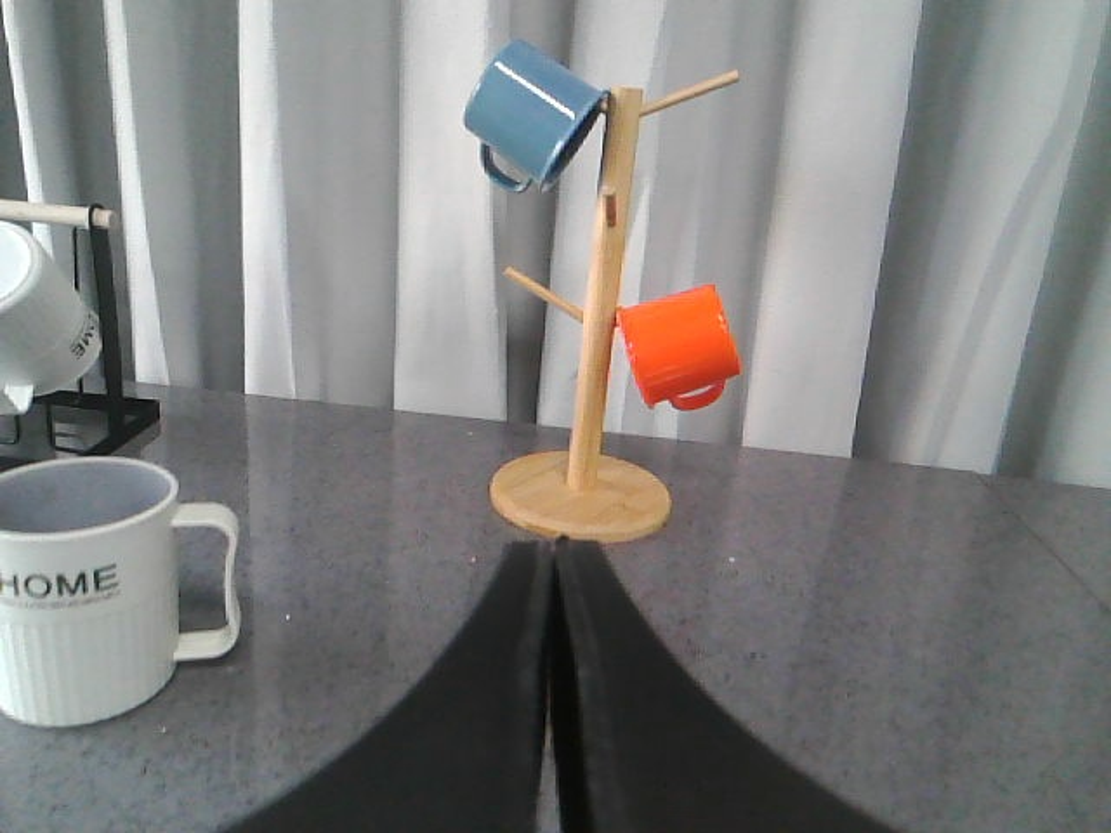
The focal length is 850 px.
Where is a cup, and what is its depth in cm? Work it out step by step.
Pixel: (91, 641)
Edges: (120, 459), (120, 712)
Size in pixels = 712 - 459 = 253 px
Real size ~ 11.4 cm
Distance from the camera = focal length * real size / size in pixels = 850 * 11.4 / 253 = 38.3 cm
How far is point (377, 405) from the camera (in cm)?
79.4
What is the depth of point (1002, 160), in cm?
65.1
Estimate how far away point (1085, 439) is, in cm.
73.4
